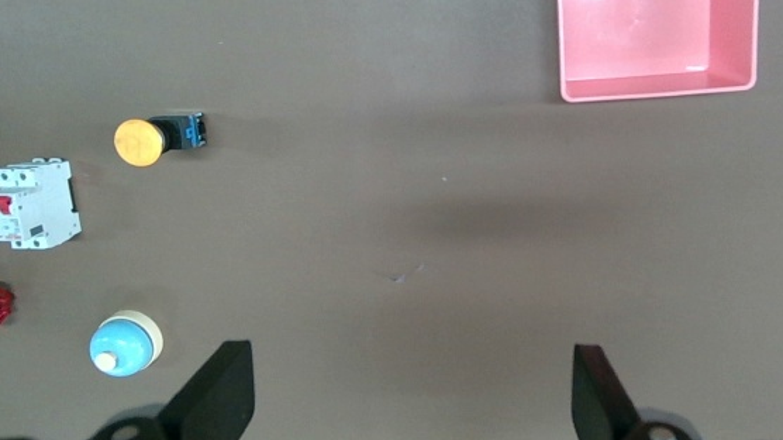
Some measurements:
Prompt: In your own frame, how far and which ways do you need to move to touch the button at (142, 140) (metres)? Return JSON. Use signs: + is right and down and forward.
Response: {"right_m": -0.240, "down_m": -0.043, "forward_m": 0.285}

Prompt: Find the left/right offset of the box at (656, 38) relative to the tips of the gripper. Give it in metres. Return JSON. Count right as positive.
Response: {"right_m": 0.188}

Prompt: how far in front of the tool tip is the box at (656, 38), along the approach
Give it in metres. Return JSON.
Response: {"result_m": 0.319}

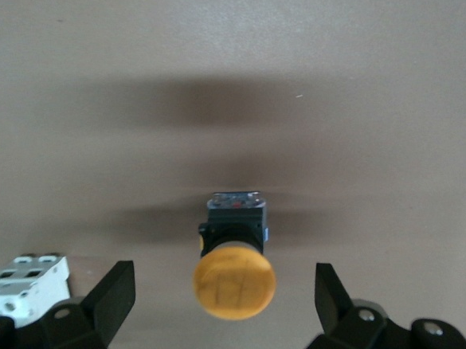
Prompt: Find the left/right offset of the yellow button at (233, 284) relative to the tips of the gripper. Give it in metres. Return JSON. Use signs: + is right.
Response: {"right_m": 0.004}

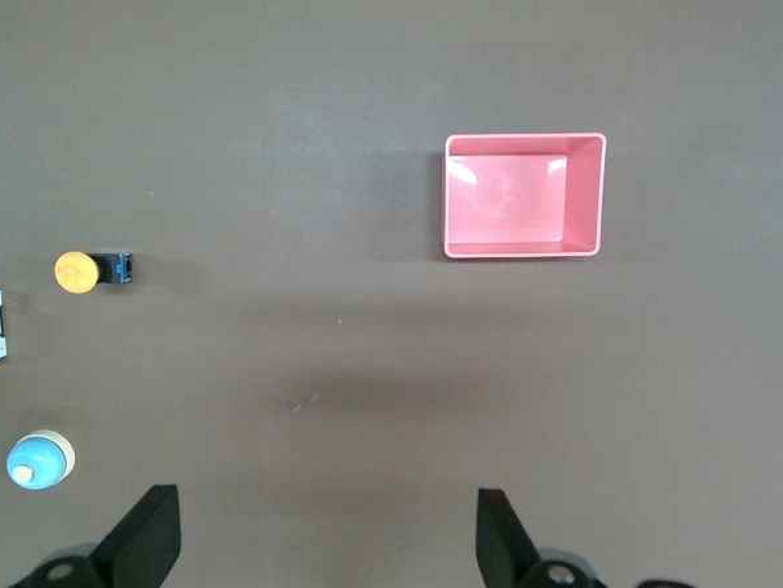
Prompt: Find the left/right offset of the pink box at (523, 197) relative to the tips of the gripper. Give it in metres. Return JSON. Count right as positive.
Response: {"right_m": 0.178}

